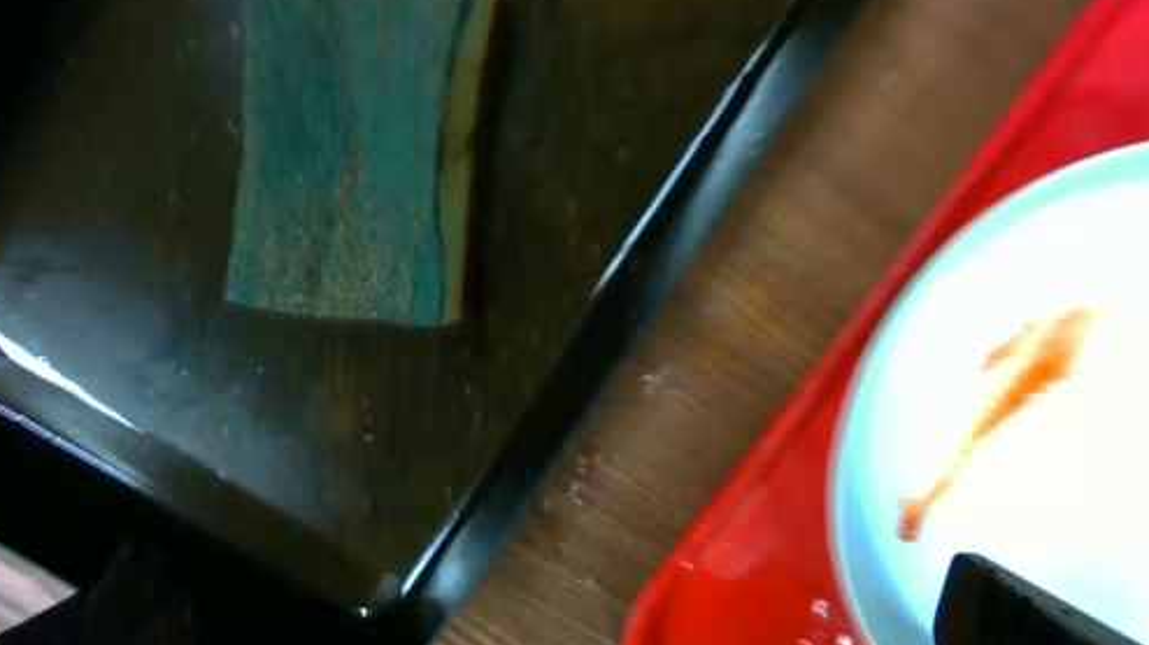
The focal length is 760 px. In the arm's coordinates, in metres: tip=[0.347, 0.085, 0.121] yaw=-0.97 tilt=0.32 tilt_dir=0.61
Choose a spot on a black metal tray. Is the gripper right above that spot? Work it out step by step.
Black metal tray: at (12, 94)
Spot straight below the gripper: (561, 387)
Gap right in the image ≈ -0.153 m
Gap up in the image ≈ 0.081 m
Image right, in the arm's axes = (cos(yaw), sin(yaw)) = (cos(-0.97), sin(-0.97)) = (0.565, -0.825)
Image up, in the arm's axes = (-sin(yaw), cos(yaw)) = (0.825, 0.565)
Move = gap right × image right + gap up × image up = -0.153 × (0.565, -0.825) + 0.081 × (0.825, 0.565) = (-0.020, 0.172) m
New position = tip + move = (0.347, 0.085) + (-0.020, 0.172) = (0.327, 0.257) m
Distance to move = √((-0.020)² + 0.172²) = 0.173 m
Lined up (within 0.02 m)? 0.173 ≥ 0.02, so no
